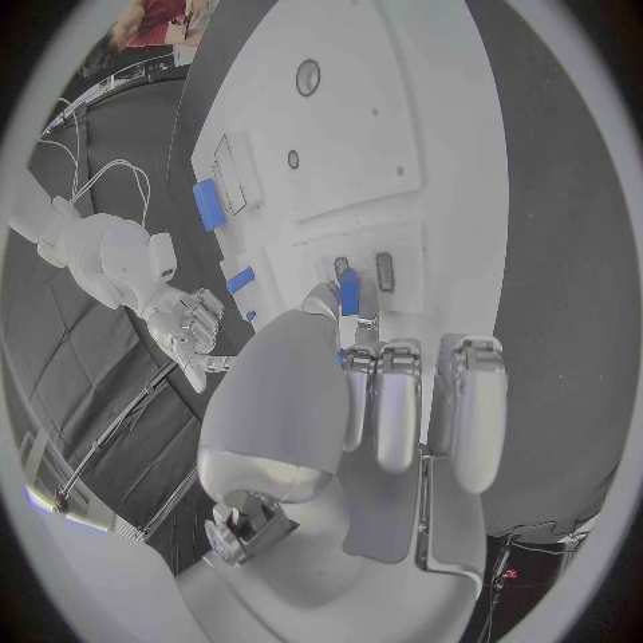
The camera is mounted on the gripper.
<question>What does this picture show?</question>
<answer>It shows a robot hand working with blue pieces at a white board, with a second robot arm nearby.</answer>
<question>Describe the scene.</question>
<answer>A pale robot hand with metallic joints reaches over a white surface with holes and recesses in it, near several blue pieces. Another white robot arm and hand is on the left, in front of dark fabric. Part of a person in red shows at the top left.</answer>
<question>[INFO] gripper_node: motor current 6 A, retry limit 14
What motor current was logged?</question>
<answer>The logged motor current was 6 A.</answer>
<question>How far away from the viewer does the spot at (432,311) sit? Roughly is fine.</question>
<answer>Around 122 mm</answer>
